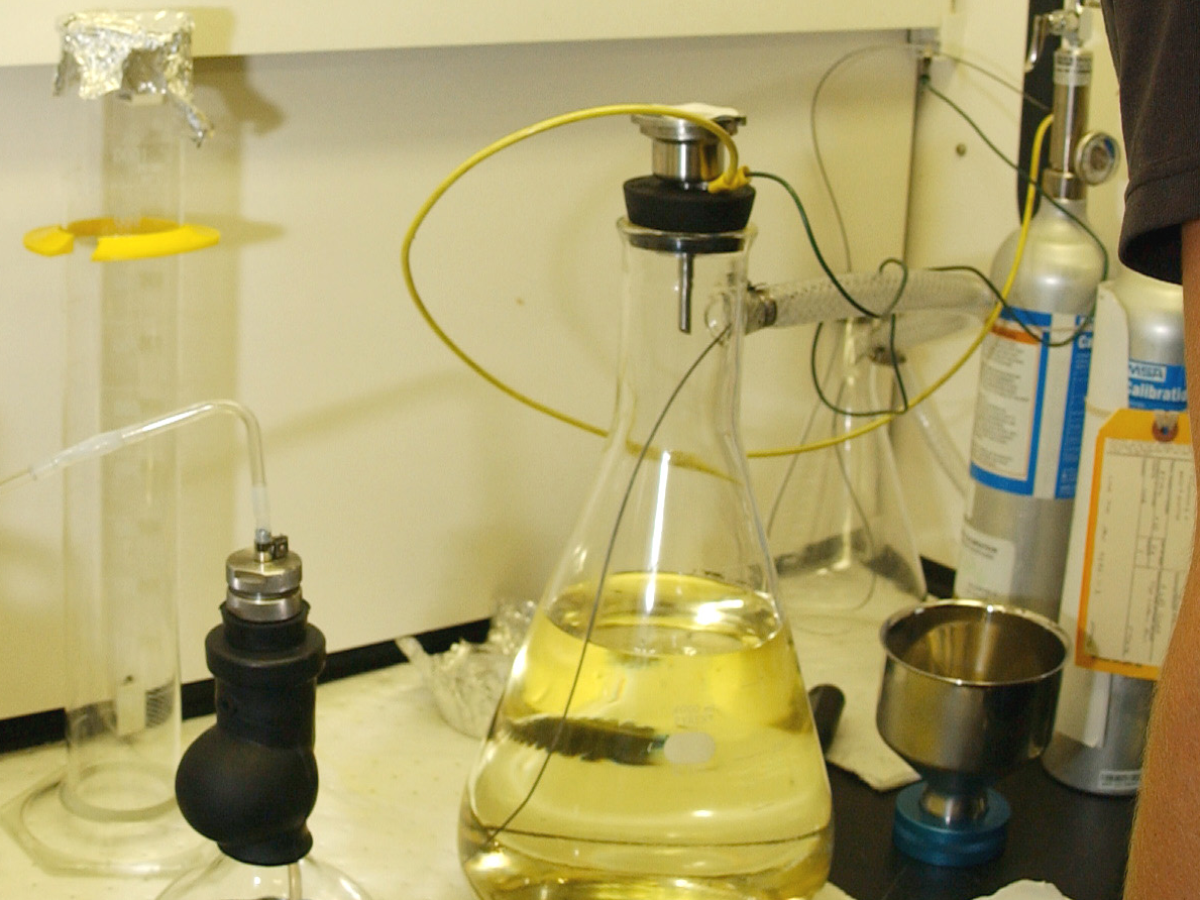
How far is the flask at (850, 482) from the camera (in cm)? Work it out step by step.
Endpoints: (821, 325), (858, 628)
Physical size: about 22.5 cm
Size in the image = sqrt((858 - 821)^2 + (628 - 325)^2) = 305 px
Focal length: about 2010 px
Distance = focal length * physical size / size in the image = 2010 * 22.5 / 305 = 148.3 cm
